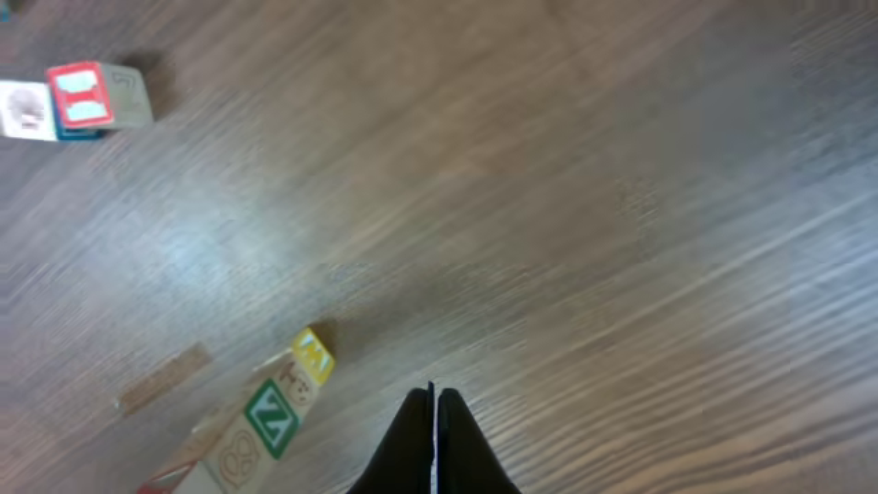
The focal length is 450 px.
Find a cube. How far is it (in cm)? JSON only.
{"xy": [99, 89], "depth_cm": 22.8}
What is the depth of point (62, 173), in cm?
27.4
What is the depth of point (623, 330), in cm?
26.6
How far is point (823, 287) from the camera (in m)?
0.25
